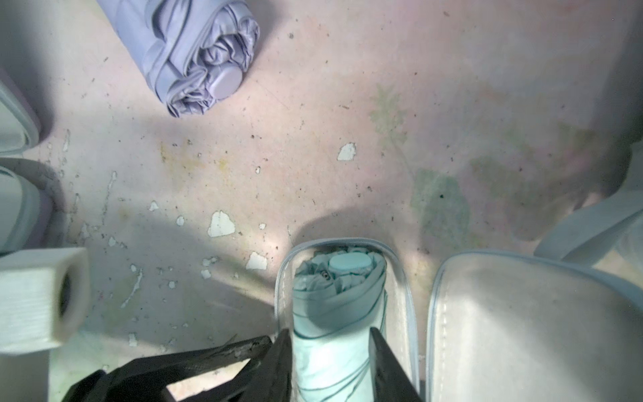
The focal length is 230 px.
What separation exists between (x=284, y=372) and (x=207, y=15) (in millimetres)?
149

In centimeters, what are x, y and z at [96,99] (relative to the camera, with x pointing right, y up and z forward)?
(-16.8, 7.4, 16.6)

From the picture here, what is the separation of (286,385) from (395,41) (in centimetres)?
17.0

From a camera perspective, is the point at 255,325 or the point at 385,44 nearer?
the point at 385,44

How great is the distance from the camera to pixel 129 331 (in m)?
0.188

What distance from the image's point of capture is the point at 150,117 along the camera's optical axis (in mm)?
162

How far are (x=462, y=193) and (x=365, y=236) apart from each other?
6.4cm

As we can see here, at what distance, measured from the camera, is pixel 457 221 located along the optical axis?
0.141 m

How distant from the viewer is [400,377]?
0.221 ft

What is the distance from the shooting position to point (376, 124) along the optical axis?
0.141 metres

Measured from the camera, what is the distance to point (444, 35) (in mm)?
130

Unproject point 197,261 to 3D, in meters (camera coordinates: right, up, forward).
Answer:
(-0.096, -0.038, 0.171)

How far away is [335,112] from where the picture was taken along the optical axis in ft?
0.471

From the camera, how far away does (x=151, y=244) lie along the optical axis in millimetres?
175

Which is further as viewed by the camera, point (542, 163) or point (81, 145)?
point (81, 145)

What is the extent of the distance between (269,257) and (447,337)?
0.130m

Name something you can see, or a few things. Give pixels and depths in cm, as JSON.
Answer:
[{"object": "mint umbrella", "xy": [334, 295], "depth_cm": 11.4}, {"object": "lilac umbrella", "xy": [188, 51], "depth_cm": 11.1}]

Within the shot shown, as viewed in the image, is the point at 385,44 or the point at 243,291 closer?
the point at 385,44
